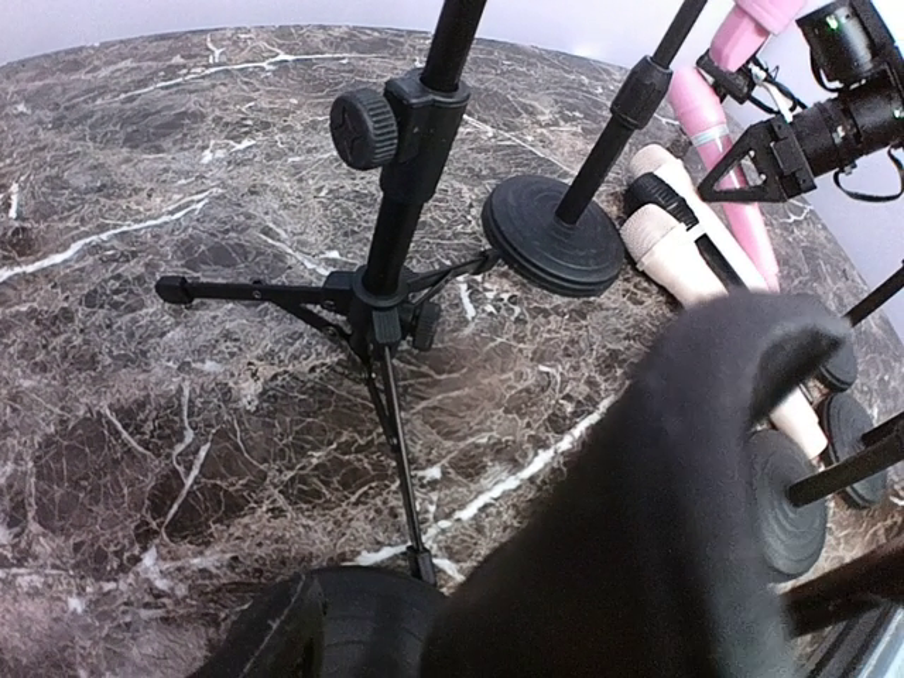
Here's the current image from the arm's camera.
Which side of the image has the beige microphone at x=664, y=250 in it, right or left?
right

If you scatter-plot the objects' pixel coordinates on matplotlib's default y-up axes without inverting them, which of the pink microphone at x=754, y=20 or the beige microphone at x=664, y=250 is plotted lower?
the pink microphone

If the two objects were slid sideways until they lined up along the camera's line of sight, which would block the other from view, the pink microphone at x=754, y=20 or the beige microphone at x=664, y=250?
the pink microphone

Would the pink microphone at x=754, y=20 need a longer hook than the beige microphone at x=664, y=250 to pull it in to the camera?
no

